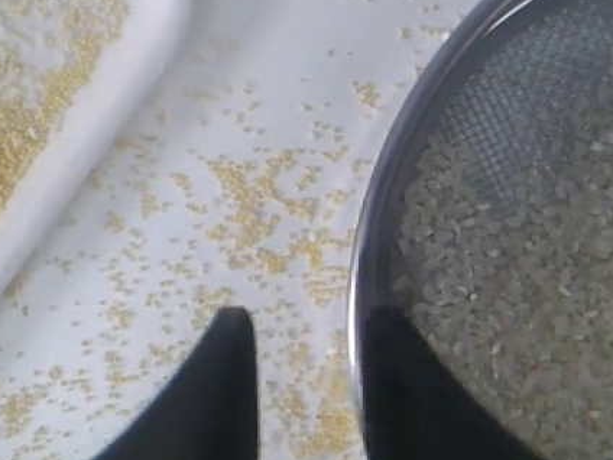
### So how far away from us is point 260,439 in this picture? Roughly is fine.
8 centimetres

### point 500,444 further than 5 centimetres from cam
yes

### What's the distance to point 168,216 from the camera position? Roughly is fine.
21 centimetres

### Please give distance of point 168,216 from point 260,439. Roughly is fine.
14 centimetres

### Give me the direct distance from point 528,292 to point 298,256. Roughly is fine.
7 centimetres

